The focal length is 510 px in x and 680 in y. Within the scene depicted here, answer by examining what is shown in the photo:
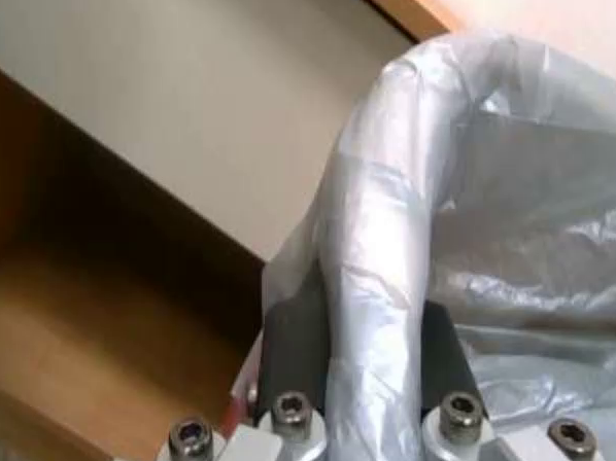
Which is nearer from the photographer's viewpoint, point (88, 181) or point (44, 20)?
point (44, 20)

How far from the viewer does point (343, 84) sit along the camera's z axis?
0.31 metres

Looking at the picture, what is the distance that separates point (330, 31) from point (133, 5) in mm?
119

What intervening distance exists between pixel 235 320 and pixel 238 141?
0.35m

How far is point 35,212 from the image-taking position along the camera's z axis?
21.70 inches

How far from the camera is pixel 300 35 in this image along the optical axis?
1.003 ft

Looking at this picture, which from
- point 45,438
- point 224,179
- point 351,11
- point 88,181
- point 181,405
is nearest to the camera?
point 351,11

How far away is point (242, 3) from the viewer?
30.3cm

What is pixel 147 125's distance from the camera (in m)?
0.33

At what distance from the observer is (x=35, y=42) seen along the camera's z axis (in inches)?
12.55

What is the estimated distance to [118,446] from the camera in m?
0.45

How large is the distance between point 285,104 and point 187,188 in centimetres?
8.1

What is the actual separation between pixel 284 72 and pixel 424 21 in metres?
0.09

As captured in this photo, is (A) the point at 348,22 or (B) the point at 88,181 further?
(B) the point at 88,181

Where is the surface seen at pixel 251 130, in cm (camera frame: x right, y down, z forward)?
(-3.6, -4.8, 32.7)

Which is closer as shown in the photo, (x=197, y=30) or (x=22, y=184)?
(x=197, y=30)

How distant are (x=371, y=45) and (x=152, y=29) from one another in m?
0.13

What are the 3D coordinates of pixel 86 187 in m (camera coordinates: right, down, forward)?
(-0.287, -0.041, 0.647)

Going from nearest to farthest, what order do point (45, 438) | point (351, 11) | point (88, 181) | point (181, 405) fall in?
point (351, 11) → point (45, 438) → point (181, 405) → point (88, 181)

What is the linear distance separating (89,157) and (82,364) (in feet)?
0.79

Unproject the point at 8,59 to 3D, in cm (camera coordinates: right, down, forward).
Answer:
(-19.2, -8.2, 32.4)

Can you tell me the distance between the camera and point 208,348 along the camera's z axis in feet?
1.93

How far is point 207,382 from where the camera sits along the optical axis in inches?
21.85
